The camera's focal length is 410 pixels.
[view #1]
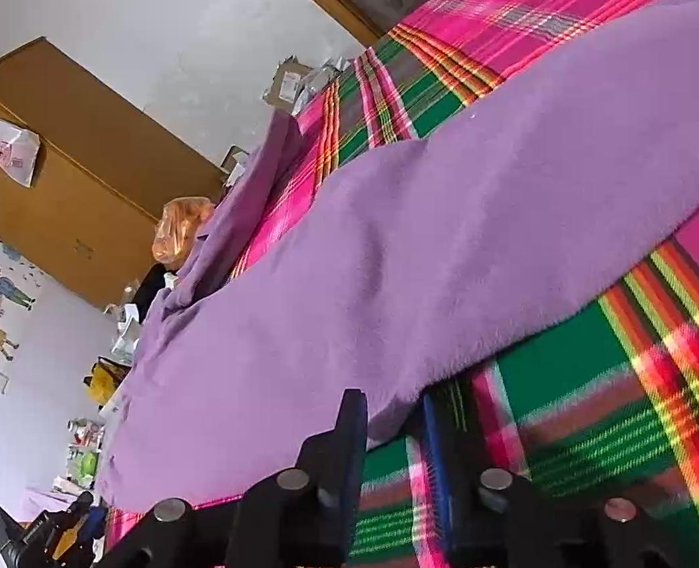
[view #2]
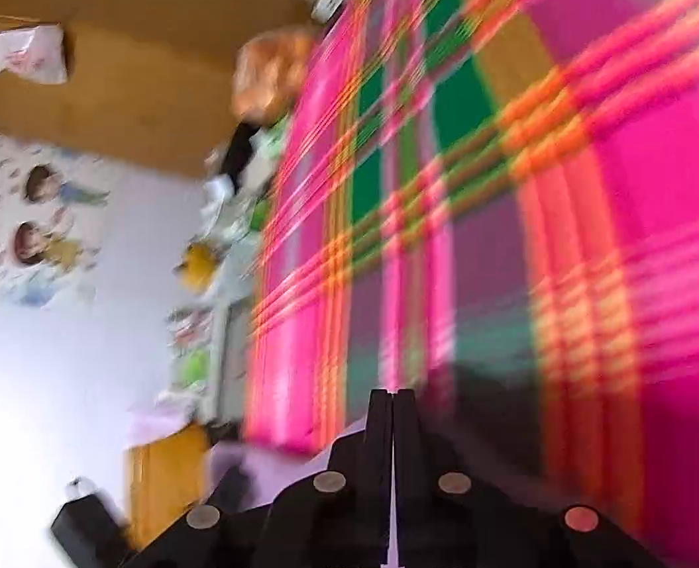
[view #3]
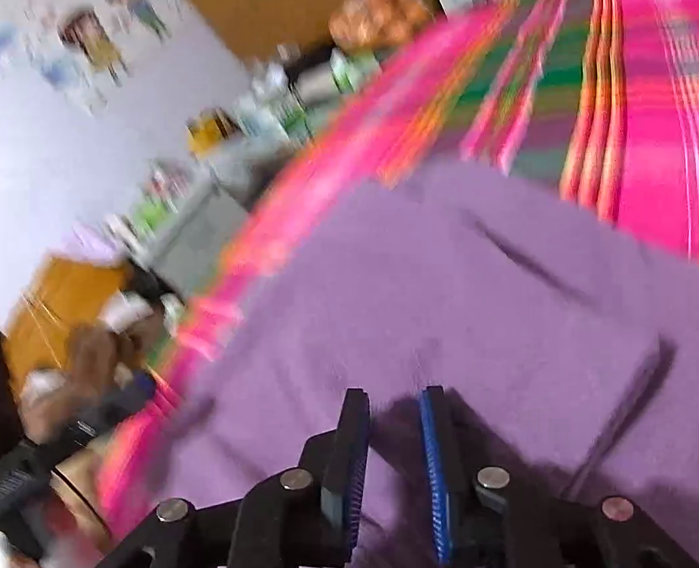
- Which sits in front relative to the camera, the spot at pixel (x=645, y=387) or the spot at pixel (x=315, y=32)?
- the spot at pixel (x=645, y=387)
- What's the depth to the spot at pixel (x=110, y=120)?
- about 143.1 cm
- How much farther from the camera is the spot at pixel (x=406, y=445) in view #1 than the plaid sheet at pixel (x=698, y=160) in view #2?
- 7.3 cm
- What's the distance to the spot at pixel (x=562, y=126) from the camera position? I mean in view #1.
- about 13.0 cm
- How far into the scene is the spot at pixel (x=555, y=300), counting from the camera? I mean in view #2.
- about 8.5 cm
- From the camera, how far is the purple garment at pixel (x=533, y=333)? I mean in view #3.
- about 11.0 cm
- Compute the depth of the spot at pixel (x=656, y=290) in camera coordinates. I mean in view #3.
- about 9.8 cm
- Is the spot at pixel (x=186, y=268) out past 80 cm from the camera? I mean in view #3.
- yes
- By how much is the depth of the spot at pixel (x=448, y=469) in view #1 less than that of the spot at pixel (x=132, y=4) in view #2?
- 90.7 cm
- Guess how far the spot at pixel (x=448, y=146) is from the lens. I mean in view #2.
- about 13.8 cm
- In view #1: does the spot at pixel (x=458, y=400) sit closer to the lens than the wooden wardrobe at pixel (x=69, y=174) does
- yes
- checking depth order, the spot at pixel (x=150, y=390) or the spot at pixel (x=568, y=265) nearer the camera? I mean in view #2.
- the spot at pixel (x=568, y=265)
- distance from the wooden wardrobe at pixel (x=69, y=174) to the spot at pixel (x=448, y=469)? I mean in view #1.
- about 179.7 cm
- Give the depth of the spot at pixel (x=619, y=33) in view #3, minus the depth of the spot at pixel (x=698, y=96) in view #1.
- 12.5 cm
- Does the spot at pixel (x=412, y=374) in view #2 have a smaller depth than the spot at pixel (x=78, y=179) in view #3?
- yes
